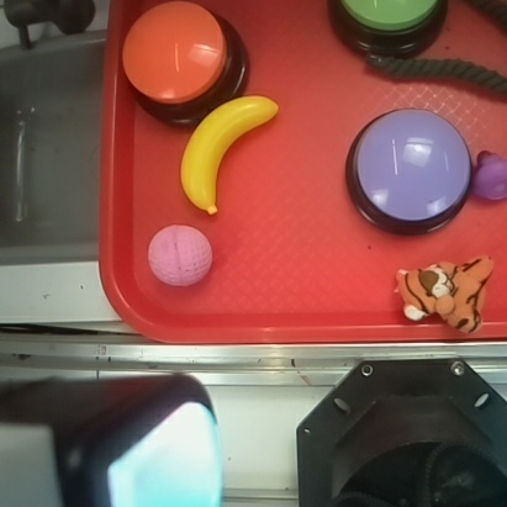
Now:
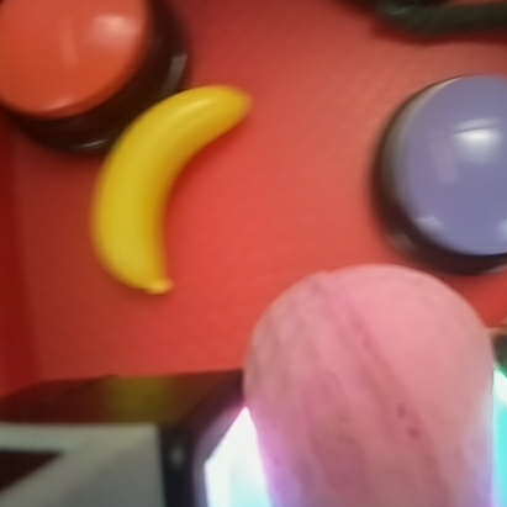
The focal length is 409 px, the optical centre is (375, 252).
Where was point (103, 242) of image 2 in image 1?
[183, 179]
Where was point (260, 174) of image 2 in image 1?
[281, 153]
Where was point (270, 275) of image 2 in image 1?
[277, 215]
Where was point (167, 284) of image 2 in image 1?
[215, 209]
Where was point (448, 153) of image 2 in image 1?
[388, 155]
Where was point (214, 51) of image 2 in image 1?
[263, 72]
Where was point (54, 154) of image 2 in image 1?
[157, 123]
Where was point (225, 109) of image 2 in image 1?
[262, 111]
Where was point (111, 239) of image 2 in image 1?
[188, 178]
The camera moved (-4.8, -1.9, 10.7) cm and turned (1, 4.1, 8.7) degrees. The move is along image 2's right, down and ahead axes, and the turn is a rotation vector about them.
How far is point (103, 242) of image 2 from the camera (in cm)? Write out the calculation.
Same point in image 1: (183, 179)
Lens distortion: too large to triangulate
Estimated depth ≈ 15.4 cm
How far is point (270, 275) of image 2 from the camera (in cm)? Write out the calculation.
Same point in image 1: (277, 215)
Lens distortion: small
With the camera's turn undone = (277, 215) rotated by (-1, -4.1, -8.7) degrees = (242, 239)
Disparity in y = 239 − 275 = -36 px
Pixels from centre = 239 − 252 = -13 px
Depth = (focal length × move down − pixels from centre × move ahead) / disparity = (409 × (-1.9) − (-13) × 10.7) / (-36) = (-777.1 − (-139.1)) / (-36) = -638 / (-36) = 17.7 cm
